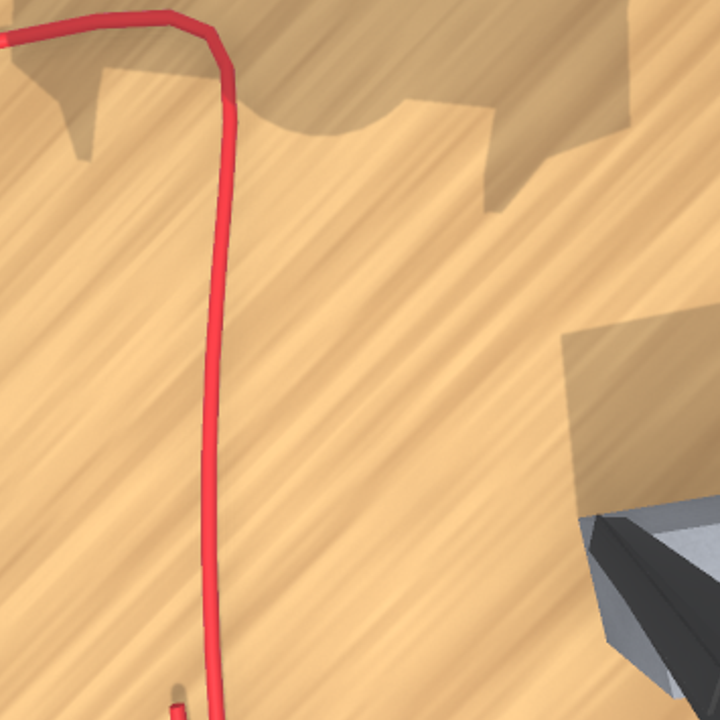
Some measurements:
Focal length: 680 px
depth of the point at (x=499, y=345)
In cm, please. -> Roughly 16.0 cm.
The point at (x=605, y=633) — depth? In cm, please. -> Roughly 15.0 cm.
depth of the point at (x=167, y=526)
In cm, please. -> About 15.6 cm from the camera.
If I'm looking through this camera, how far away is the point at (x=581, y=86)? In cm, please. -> It's 16.7 cm away.
